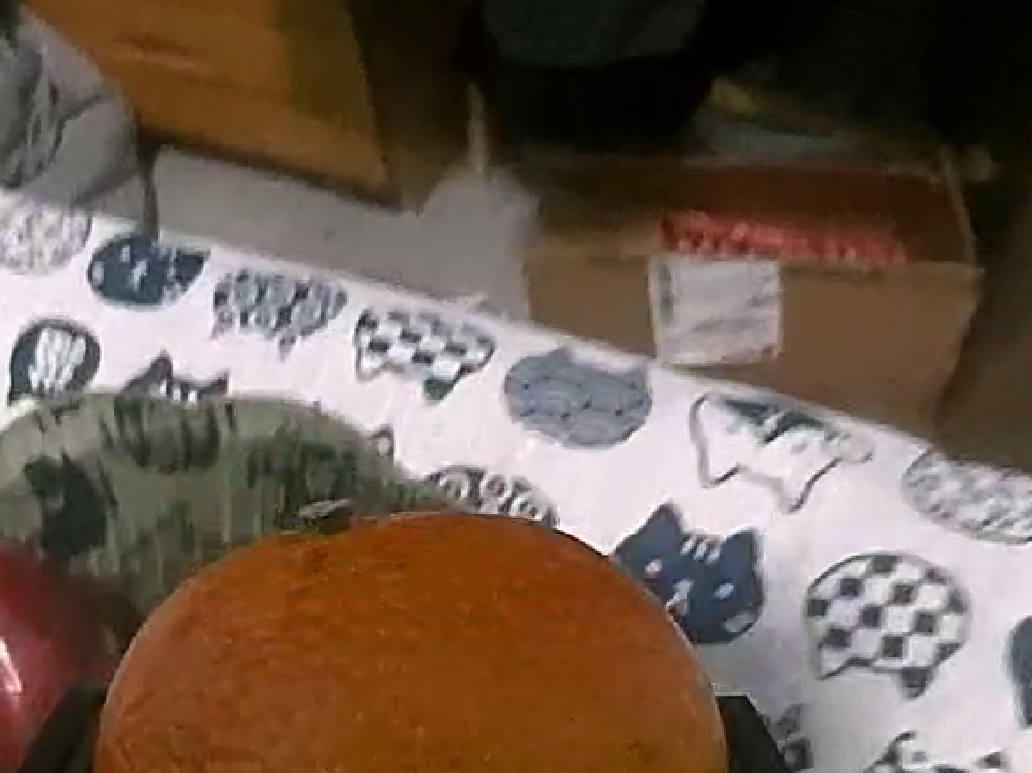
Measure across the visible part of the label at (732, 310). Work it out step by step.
Real size ≈ 7.6 cm
Edges: (650, 310), (781, 310)
Size in pixels = 781 - 650 = 131 px
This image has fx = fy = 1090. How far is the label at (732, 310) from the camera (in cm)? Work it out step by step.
Depth = focal length · real size / size in pixels = 1090 · 7.6 / 131 = 63.2 cm
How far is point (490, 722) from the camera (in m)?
0.09
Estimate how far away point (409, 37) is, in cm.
72.5
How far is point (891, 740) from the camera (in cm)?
22.1
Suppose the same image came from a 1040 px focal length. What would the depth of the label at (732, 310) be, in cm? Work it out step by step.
Depth = focal length · real size / size in pixels = 1040 · 7.6 / 131 = 60.3 cm
